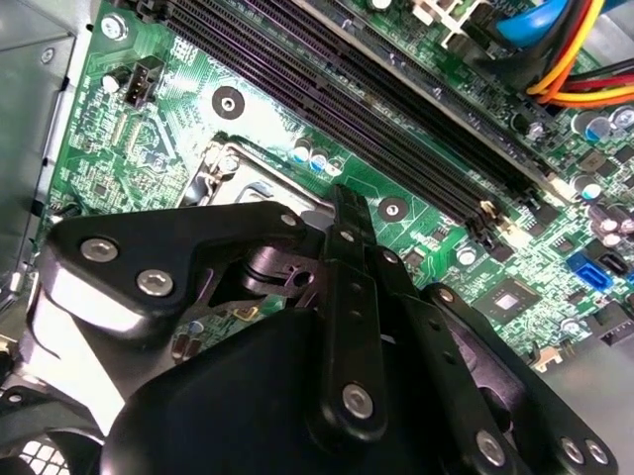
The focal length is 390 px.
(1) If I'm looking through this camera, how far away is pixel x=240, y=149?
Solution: I'd say 15 centimeters.
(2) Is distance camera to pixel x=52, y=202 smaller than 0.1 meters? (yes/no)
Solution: No.
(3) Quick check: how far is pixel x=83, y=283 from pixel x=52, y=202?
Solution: My estimate is 13 centimeters.
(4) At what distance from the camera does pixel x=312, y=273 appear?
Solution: Roughly 12 centimeters from the viewpoint.
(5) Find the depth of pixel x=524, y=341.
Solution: Close to 19 centimeters.
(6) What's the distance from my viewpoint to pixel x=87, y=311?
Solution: 7 centimeters.
